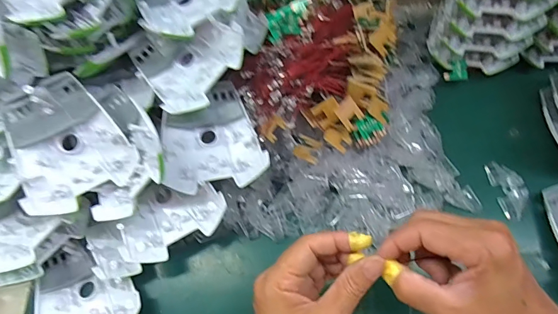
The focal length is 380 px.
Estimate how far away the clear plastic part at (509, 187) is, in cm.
41.2
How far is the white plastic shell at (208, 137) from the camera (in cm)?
36.9
